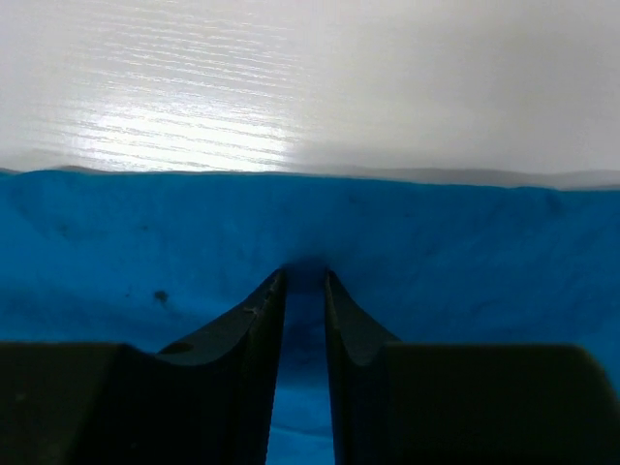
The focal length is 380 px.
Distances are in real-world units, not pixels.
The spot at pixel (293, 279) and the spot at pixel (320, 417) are 6.4 centimeters apart.
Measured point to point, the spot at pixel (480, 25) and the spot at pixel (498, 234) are 7.1 centimeters apart.
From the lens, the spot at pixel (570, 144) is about 13.3 centimeters away.
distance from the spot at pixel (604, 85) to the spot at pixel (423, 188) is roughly 6.9 centimeters
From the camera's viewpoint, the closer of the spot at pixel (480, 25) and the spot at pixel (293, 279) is the spot at pixel (480, 25).
